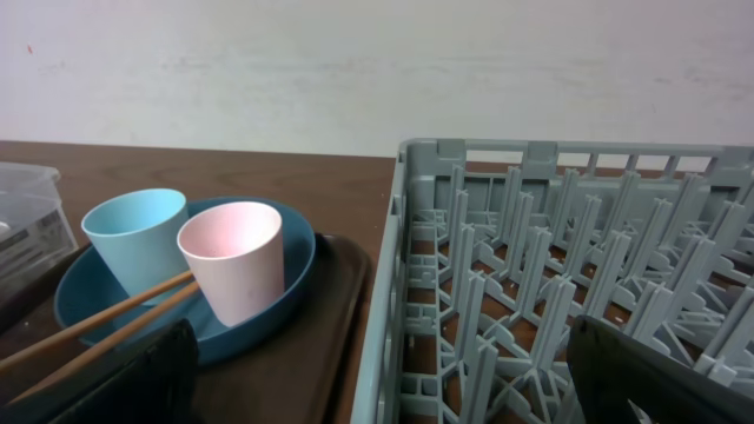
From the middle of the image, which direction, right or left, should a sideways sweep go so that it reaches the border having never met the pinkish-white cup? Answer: Right.
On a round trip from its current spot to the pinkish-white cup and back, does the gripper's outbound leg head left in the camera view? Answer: Yes.
